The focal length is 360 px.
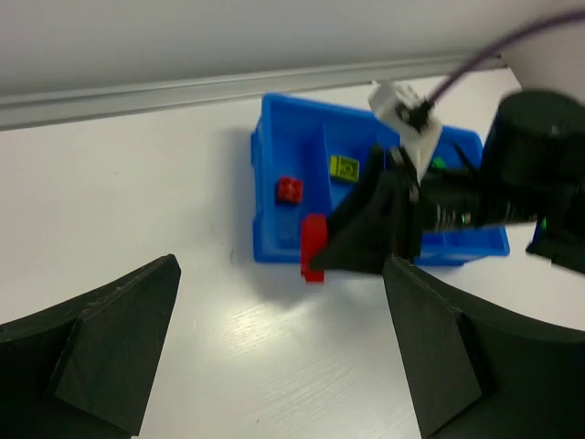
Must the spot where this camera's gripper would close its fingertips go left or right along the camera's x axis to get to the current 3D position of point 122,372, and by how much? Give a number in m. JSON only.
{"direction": "left", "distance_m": 0.043}

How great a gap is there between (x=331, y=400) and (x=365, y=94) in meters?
0.48

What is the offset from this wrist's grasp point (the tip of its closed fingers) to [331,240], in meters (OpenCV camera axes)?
(0.039, 0.001, 0.177)

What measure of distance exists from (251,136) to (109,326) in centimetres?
43.4

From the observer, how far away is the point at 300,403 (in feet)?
1.33

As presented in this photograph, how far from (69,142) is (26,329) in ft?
1.36

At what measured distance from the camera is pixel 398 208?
28.4cm

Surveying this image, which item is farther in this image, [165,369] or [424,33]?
[424,33]

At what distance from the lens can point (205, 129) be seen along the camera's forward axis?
1.591 ft

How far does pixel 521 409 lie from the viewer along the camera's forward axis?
63 millimetres

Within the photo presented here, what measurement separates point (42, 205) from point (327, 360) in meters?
0.37

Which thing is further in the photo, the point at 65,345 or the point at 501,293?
the point at 501,293

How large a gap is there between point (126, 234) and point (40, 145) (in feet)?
0.46

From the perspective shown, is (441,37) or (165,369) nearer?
(165,369)

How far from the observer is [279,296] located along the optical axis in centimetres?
44.1

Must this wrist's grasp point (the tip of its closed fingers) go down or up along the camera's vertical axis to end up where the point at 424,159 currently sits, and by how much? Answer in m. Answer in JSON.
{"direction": "up", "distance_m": 0.066}

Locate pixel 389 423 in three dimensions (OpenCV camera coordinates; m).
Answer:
(0.115, 0.249, 0.434)

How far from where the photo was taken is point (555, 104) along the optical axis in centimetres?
24.9

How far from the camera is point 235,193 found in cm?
46.8

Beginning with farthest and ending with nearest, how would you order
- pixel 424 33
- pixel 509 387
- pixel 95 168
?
pixel 424 33
pixel 95 168
pixel 509 387

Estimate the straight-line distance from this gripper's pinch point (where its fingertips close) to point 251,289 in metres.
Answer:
0.29

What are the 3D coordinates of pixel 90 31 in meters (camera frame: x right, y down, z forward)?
(-0.222, -0.202, 0.382)

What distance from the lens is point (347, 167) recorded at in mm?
527

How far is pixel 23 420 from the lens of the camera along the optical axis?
2.67 inches

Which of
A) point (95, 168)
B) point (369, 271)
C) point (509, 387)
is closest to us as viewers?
point (509, 387)

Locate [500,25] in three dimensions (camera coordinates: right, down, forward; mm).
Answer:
(418, -398, 724)

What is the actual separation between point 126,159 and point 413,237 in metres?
0.34
